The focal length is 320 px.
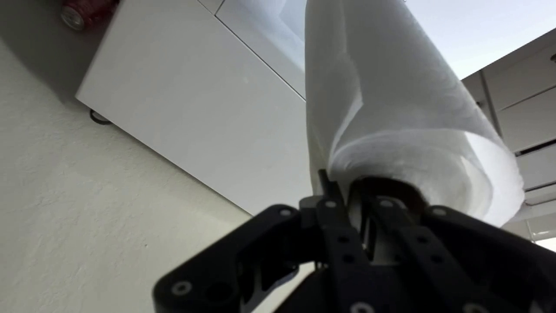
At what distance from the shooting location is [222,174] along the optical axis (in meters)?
0.689

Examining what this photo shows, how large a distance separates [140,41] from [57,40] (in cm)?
36.5

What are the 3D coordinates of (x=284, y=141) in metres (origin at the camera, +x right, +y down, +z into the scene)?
(0.008, -0.029, 0.571)

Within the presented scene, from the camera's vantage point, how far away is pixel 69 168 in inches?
24.45

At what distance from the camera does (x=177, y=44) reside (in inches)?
18.15

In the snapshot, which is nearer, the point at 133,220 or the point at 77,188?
the point at 77,188

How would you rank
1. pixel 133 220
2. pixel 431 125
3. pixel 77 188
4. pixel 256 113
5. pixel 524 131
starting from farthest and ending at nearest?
pixel 524 131
pixel 133 220
pixel 77 188
pixel 256 113
pixel 431 125

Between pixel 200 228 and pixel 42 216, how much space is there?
0.308 m

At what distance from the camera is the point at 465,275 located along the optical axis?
0.263ft

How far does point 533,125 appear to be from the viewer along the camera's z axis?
0.980 meters

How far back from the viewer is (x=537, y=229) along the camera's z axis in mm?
990

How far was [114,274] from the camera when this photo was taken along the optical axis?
24.16 inches

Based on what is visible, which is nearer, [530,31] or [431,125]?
[431,125]

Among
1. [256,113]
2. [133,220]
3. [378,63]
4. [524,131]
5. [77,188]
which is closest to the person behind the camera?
[378,63]

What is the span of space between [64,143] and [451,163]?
0.699 meters

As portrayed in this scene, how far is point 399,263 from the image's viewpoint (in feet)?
0.319

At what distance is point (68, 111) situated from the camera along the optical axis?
2.148 feet

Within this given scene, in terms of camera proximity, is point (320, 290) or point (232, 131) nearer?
point (320, 290)

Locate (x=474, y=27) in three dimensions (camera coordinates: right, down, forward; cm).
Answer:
(39.3, -26.2, 64.2)

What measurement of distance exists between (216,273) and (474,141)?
0.386 feet

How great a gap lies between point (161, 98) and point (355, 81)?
453 mm

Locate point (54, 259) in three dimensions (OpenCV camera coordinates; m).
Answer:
(-0.396, 0.178, 0.560)

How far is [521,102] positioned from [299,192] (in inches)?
33.04
